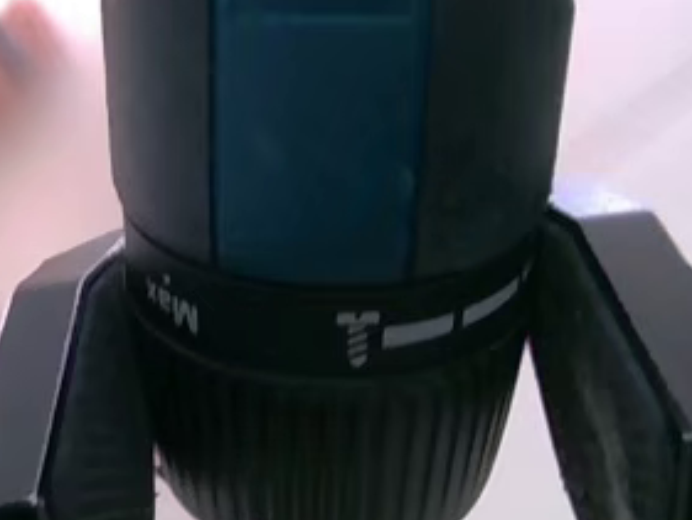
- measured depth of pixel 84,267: 8 cm
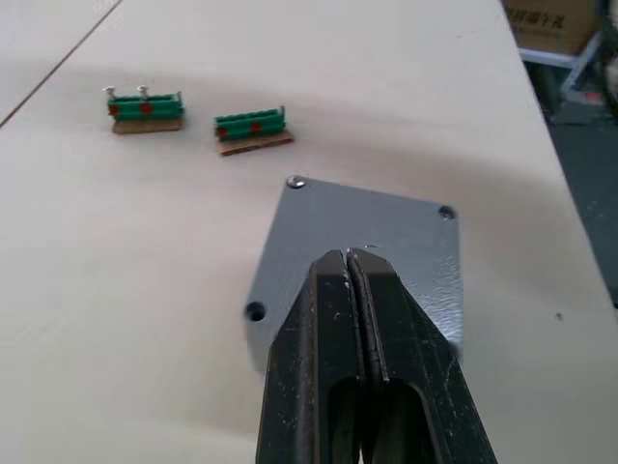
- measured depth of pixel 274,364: 6 cm
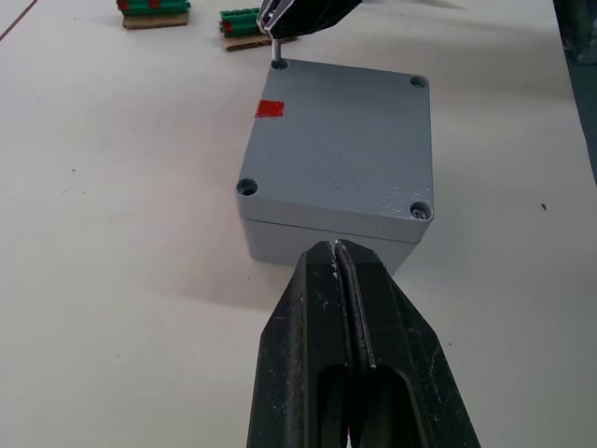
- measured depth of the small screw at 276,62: 16 cm
